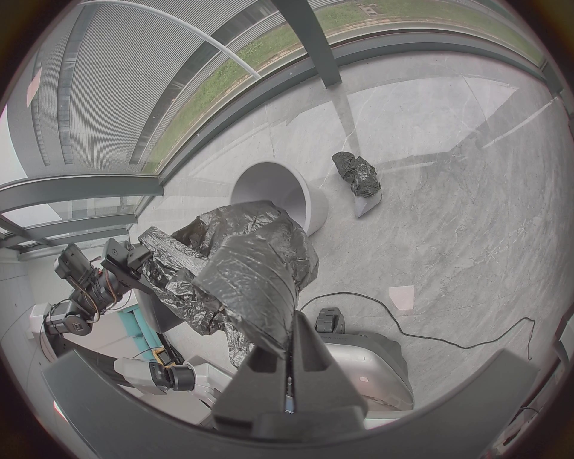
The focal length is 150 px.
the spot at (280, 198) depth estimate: 549 millimeters
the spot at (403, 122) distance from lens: 344 millimeters
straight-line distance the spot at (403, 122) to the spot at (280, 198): 487 millimeters
